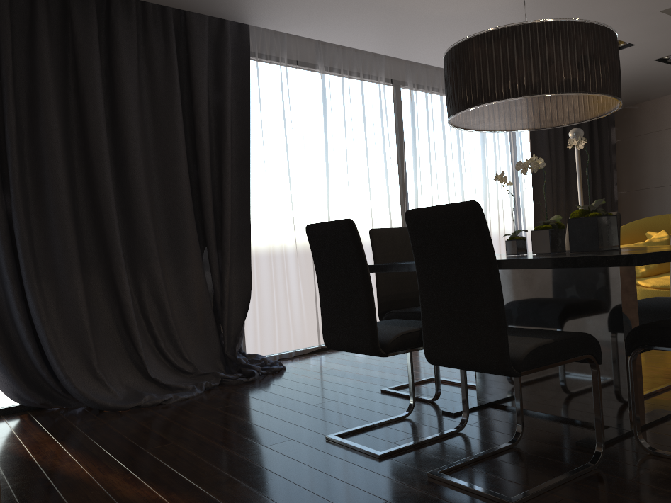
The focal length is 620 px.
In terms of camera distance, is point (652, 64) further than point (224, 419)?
Yes

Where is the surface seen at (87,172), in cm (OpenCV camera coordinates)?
(-153, -49, 410)

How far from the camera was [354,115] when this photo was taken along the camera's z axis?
5751mm

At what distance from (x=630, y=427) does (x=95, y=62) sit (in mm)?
3674

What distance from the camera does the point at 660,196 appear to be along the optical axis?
7400 millimetres

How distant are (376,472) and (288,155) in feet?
10.9

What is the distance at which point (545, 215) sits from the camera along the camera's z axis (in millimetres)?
6913

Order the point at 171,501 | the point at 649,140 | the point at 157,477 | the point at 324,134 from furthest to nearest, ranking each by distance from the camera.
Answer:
the point at 649,140, the point at 324,134, the point at 157,477, the point at 171,501

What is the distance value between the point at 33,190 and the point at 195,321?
4.30 ft

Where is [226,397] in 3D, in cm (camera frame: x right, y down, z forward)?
(-66, 89, 390)

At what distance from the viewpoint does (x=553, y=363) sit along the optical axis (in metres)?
2.01

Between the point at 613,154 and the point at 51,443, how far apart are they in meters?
7.34

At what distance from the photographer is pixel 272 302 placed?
5050mm

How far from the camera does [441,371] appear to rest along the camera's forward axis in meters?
4.09

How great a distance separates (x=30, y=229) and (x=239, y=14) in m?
1.92

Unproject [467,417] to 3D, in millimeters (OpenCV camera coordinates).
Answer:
(592, 745, 2744)

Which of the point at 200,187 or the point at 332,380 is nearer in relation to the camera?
the point at 332,380

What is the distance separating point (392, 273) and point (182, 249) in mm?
1599

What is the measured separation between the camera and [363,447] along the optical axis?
2599 millimetres

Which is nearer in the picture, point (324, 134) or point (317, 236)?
point (317, 236)

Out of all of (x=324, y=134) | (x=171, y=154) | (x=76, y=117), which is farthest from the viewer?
(x=324, y=134)

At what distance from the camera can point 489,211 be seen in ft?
22.5

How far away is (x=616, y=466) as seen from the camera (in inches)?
83.5
